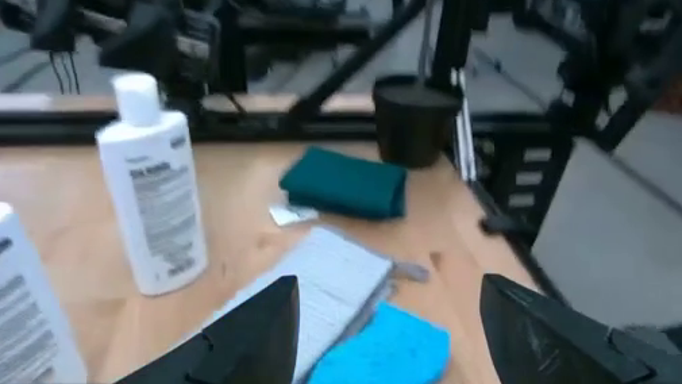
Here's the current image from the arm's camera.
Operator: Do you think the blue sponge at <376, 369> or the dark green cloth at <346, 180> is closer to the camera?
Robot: blue sponge
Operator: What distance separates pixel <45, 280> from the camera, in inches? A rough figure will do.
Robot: 10
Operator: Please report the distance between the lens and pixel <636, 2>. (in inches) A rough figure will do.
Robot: 22
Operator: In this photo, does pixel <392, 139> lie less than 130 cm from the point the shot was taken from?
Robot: yes
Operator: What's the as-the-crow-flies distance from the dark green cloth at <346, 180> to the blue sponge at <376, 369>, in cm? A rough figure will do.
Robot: 24
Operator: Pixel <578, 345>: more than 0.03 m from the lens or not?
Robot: yes
